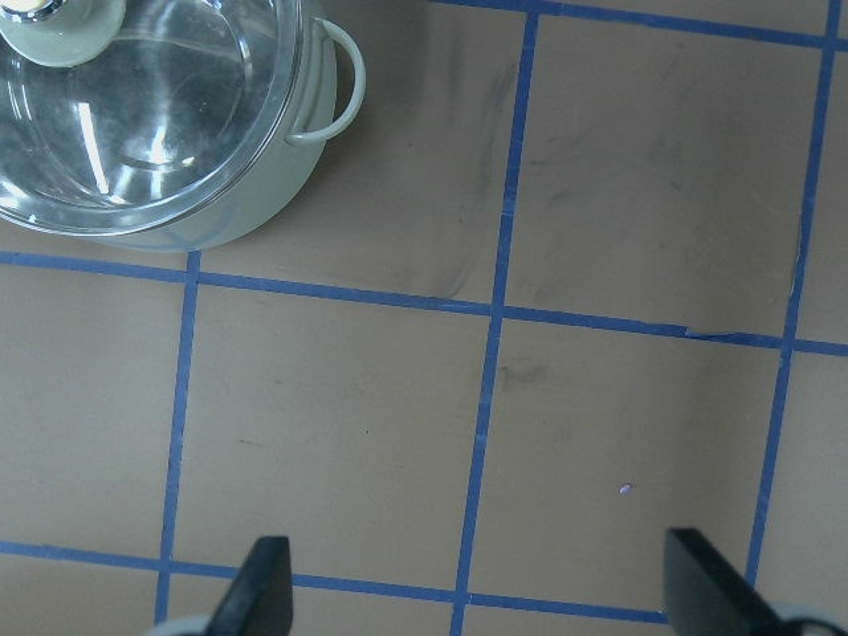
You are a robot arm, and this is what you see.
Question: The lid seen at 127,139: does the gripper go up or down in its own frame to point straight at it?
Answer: Go up.

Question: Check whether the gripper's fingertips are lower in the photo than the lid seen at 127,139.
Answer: Yes.

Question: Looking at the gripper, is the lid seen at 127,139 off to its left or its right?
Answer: Hmm, left.

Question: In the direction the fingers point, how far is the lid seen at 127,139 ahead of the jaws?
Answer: 256 mm from the fingertips.

